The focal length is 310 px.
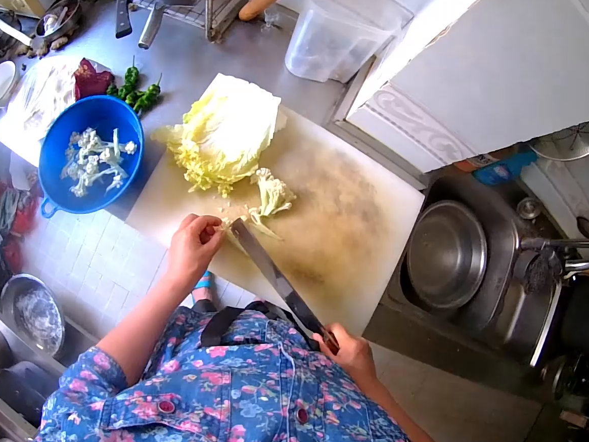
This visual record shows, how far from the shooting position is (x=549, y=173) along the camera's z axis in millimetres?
599

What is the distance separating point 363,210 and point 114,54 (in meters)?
0.633

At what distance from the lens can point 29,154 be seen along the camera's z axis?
47.0 centimetres

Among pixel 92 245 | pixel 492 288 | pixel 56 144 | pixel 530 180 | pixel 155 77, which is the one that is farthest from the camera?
pixel 92 245

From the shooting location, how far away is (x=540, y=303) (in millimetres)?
898

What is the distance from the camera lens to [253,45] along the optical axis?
2.126ft

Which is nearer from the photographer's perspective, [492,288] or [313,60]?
[313,60]

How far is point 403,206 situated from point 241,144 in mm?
349

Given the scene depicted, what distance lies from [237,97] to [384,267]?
44.1 cm

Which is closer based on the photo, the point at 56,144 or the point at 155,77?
the point at 56,144

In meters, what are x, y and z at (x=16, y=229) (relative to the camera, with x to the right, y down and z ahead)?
(-1.335, 0.024, 1.046)

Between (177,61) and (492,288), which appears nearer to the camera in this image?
(177,61)

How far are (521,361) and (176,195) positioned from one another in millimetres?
1134

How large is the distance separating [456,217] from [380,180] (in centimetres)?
50.4

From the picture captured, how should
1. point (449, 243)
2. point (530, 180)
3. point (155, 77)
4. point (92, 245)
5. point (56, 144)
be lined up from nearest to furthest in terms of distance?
point (56, 144)
point (155, 77)
point (530, 180)
point (449, 243)
point (92, 245)

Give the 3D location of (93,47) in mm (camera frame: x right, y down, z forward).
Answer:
(-449, -398, 509)

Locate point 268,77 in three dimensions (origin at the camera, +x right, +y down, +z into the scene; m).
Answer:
(-0.061, -0.340, 0.678)

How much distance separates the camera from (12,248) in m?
1.052

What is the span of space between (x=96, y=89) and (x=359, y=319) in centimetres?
70.5

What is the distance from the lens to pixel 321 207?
1.920 ft

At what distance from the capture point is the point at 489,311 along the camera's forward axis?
2.387 feet

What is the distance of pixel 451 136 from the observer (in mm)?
451

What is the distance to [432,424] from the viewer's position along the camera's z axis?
1.408 metres
